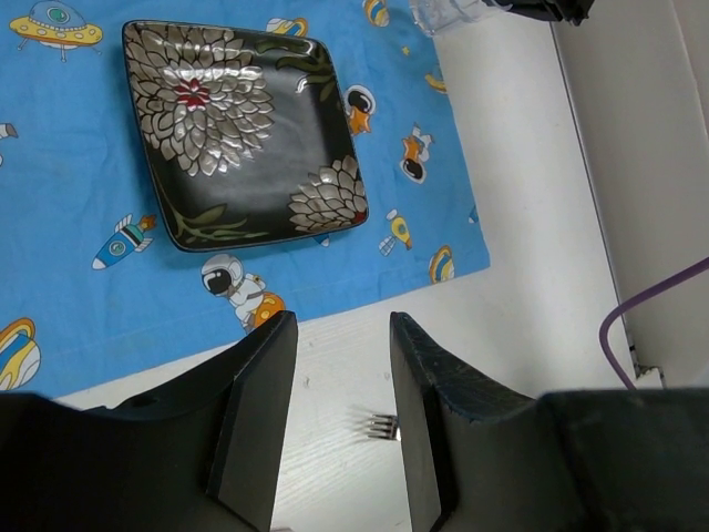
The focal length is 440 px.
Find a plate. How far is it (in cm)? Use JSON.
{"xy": [239, 108], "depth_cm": 38.6}
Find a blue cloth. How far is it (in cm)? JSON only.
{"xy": [141, 313], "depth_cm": 33.4}
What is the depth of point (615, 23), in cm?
68.0
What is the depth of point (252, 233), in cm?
37.1
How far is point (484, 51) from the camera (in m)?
0.604
